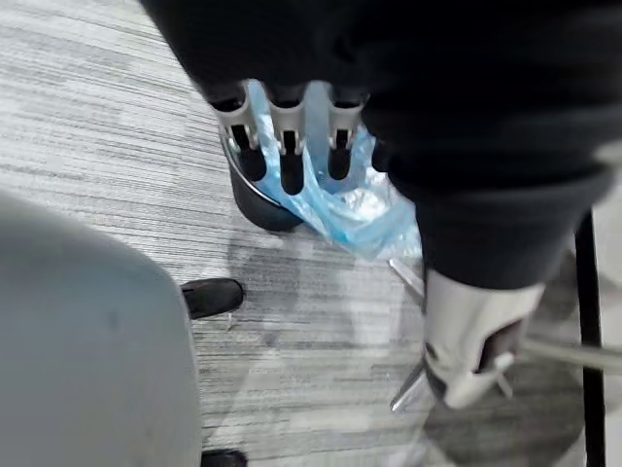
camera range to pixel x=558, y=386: 78 cm
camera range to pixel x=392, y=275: 68 cm
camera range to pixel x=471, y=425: 69 cm
